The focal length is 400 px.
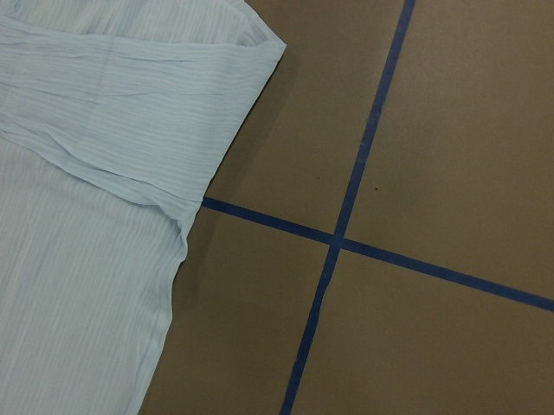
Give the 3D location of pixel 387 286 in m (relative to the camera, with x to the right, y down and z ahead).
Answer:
(0.099, 0.073, 0.362)

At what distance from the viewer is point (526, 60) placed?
0.368m

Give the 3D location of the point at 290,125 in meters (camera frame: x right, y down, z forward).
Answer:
(0.012, -0.077, 0.380)

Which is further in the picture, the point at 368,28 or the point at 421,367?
the point at 368,28

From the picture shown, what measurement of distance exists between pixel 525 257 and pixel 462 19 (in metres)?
0.227

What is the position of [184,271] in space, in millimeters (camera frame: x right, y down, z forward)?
(-88, 61, 377)

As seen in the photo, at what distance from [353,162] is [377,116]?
0.162 ft

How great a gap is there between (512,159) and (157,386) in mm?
386

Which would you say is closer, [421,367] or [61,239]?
[421,367]

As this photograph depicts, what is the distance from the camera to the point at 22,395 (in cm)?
37.9

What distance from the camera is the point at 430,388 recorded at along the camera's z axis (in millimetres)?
353

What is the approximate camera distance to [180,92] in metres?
0.388

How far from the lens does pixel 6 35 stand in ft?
1.341

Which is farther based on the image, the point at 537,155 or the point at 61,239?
the point at 61,239

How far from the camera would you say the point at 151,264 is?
0.374 metres

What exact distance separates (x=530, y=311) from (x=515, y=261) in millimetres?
45

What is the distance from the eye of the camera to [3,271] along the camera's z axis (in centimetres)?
39.0

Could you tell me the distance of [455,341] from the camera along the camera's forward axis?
13.95 inches

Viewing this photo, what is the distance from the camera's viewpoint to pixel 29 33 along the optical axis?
40.7 centimetres

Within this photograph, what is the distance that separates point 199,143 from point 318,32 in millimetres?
157

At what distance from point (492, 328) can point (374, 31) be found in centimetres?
29.2
